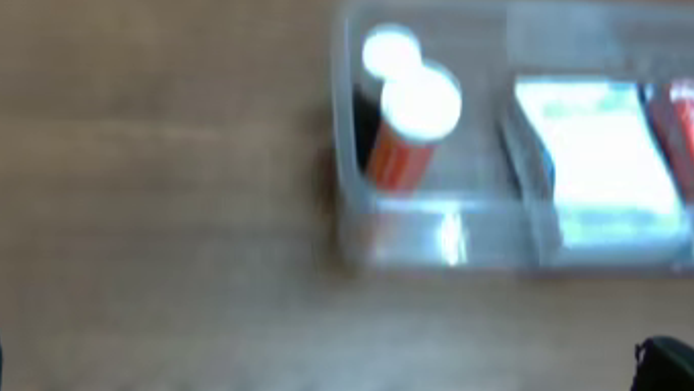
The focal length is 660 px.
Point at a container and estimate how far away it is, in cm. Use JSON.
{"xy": [467, 222], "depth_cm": 32.2}
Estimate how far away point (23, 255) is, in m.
0.37
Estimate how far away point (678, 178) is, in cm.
37.8
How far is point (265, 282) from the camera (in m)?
0.38
